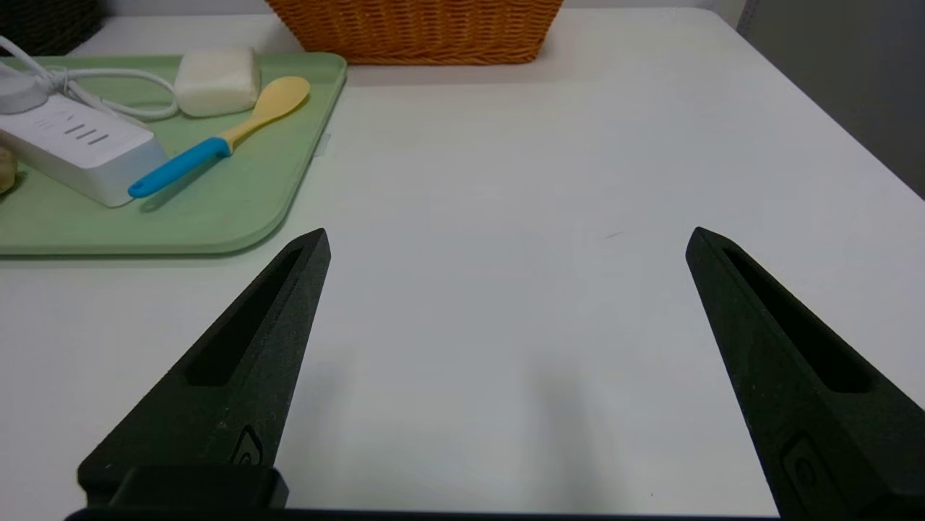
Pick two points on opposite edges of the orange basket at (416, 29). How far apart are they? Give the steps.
Real size: about 23.1 cm
Opposite edges: (292, 32), (547, 32)
Apparent size = 547 - 292 = 255 px
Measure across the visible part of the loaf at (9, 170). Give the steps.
Real size: about 2.6 cm
Opposite edges: (9, 150), (9, 190)
Apparent size = 190 - 150 = 40 px
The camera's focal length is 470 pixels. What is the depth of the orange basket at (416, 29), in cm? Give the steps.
Distance from the camera = focal length * real size / apparent size = 470 * 23.1 / 255 = 42.6 cm
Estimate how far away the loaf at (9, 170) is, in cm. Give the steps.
Distance from the camera = focal length * real size / apparent size = 470 * 2.6 / 40 = 30.6 cm
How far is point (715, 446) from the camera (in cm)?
18.6
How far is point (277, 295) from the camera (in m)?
0.10
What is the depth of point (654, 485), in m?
0.18
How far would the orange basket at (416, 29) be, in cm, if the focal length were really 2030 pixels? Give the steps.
Distance from the camera = focal length * real size / apparent size = 2030 * 23.1 / 255 = 183.9 cm
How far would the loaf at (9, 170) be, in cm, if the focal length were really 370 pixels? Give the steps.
Distance from the camera = focal length * real size / apparent size = 370 * 2.6 / 40 = 24.1 cm
